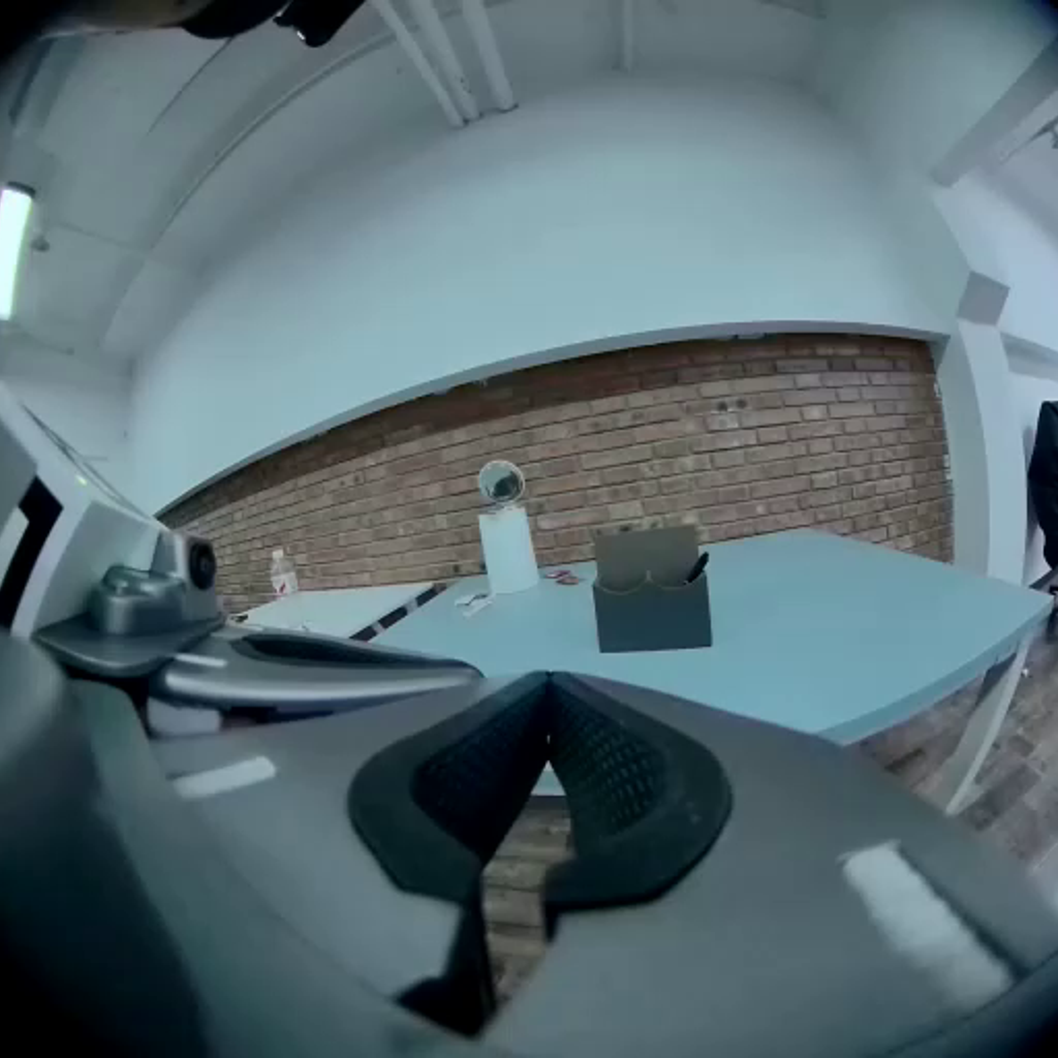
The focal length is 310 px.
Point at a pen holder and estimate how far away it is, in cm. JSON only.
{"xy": [654, 587], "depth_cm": 39.9}
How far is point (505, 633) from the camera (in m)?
0.547
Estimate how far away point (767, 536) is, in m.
0.855
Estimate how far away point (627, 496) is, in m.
0.951
